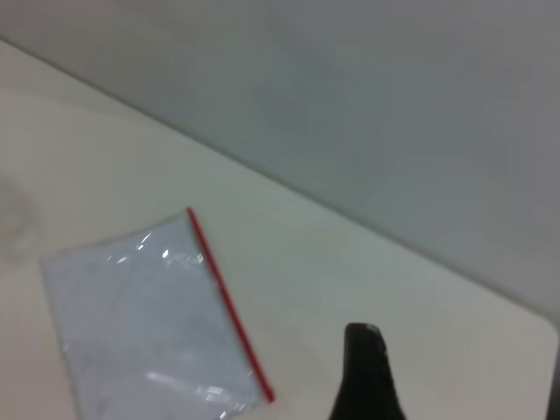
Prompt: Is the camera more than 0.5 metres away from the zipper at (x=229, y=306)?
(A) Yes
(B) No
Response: (A) Yes

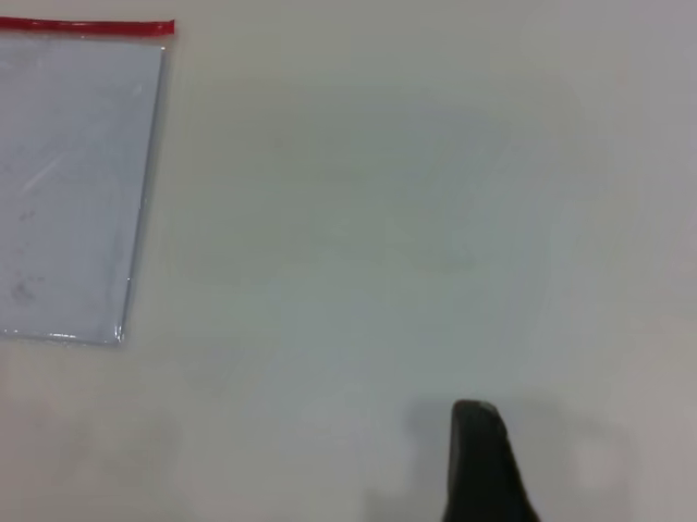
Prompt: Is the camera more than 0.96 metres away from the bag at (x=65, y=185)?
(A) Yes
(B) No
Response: (B) No

